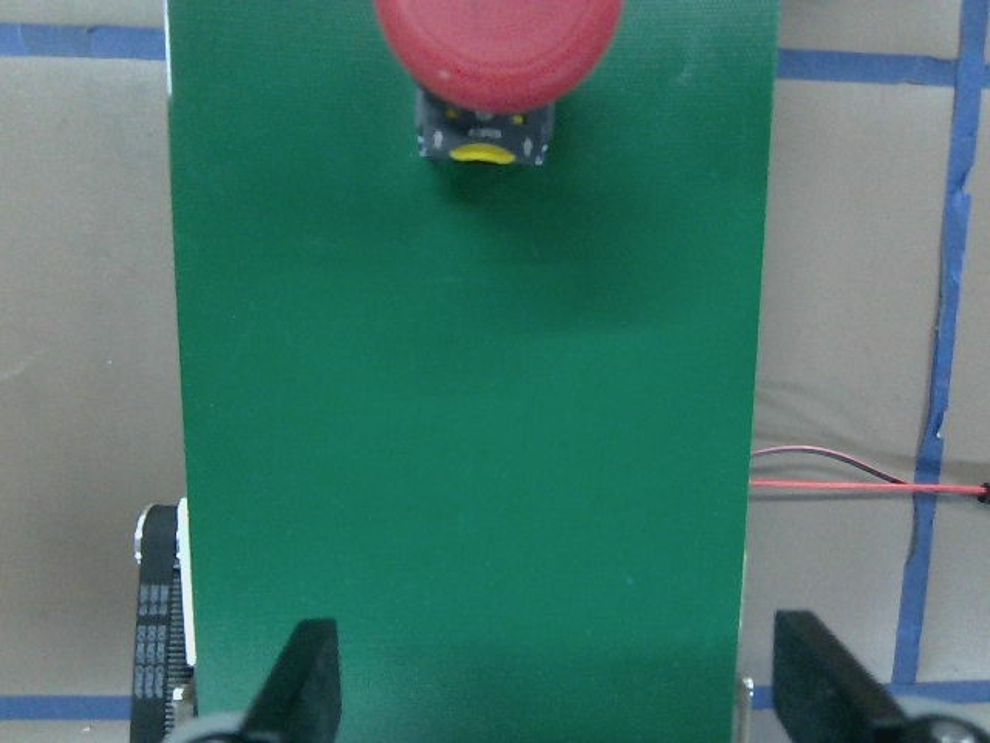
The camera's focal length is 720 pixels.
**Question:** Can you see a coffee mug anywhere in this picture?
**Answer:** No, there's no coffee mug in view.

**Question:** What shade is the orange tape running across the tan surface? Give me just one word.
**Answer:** Blue

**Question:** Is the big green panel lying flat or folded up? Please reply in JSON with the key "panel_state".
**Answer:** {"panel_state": "flat"}

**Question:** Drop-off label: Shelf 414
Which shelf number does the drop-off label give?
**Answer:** The label gives shelf 414.

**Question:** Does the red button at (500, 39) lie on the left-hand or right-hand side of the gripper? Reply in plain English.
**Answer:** For the red button at (500, 39), it's left.

